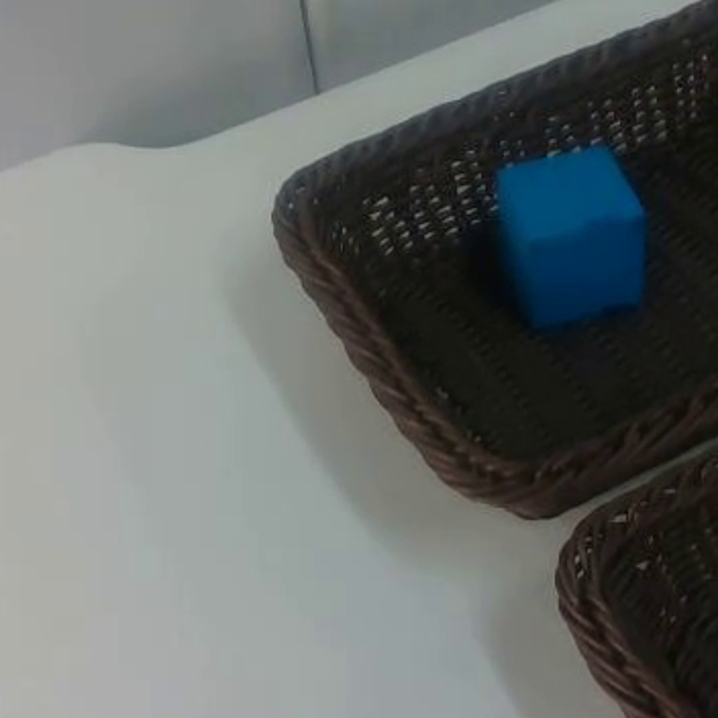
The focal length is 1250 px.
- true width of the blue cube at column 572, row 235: 6 centimeters
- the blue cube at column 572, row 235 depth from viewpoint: 50 centimeters
